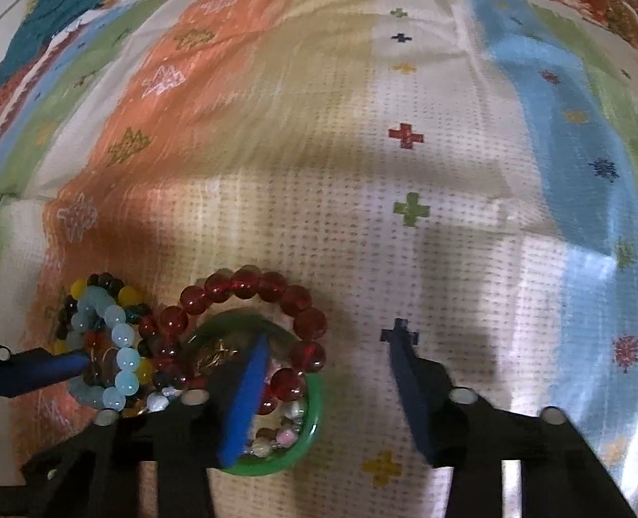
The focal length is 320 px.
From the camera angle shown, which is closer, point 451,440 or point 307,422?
point 451,440

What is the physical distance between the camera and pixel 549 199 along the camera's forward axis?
0.141 m

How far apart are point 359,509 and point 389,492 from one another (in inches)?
0.59

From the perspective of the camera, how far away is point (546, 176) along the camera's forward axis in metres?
0.147

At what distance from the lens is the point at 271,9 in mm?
236

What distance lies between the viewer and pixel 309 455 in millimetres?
114

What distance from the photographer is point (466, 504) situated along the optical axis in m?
0.041

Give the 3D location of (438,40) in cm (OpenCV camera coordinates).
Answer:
(9.5, -18.0, 19.9)

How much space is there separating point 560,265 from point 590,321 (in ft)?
0.122

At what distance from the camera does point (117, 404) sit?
0.360ft

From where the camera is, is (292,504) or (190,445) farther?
(292,504)

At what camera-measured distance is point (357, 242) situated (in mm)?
139

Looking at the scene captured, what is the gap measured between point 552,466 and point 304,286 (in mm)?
117

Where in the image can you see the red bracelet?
[253,285]

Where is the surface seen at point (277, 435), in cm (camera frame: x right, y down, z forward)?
(-1.8, 7.3, 11.5)

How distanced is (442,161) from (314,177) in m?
0.071

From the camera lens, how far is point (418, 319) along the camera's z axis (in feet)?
0.418

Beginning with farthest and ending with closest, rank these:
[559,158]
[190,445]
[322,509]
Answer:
[559,158]
[322,509]
[190,445]
